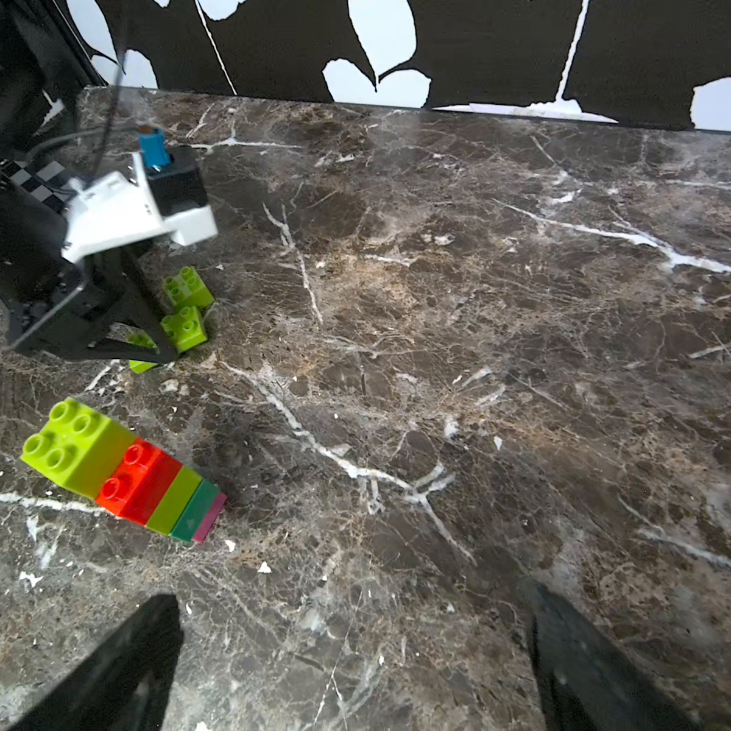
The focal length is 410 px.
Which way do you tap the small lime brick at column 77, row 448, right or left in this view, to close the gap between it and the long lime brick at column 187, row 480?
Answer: Right.
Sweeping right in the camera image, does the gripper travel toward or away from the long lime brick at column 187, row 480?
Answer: Away from.
